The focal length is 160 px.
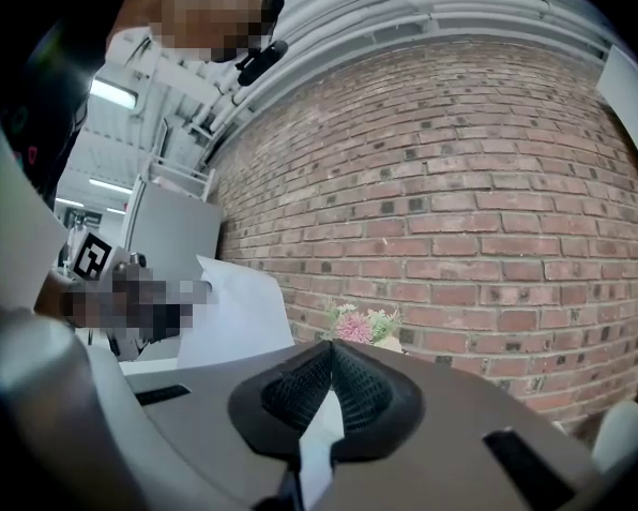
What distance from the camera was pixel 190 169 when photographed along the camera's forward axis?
125.7 cm

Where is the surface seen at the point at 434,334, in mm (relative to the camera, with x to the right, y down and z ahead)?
(288, 201, 326)

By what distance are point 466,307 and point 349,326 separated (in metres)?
0.31

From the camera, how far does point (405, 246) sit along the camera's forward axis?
40.5cm

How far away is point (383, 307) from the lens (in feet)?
1.36

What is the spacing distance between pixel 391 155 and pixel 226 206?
1223mm

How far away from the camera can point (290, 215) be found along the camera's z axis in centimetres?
69.3

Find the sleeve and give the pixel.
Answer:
(319, 434)

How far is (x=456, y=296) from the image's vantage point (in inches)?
12.29

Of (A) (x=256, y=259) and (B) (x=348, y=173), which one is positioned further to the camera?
(A) (x=256, y=259)

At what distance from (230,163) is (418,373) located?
6.115 feet

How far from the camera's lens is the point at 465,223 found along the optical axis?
1.051 ft

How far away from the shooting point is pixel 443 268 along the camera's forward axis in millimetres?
340

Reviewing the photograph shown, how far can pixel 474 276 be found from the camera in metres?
0.29

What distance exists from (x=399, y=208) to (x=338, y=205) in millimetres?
211

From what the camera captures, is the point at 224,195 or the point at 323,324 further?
the point at 224,195

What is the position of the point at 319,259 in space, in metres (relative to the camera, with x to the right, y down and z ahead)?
(0.002, 0.015, 0.567)

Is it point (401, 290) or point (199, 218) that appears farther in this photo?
point (199, 218)
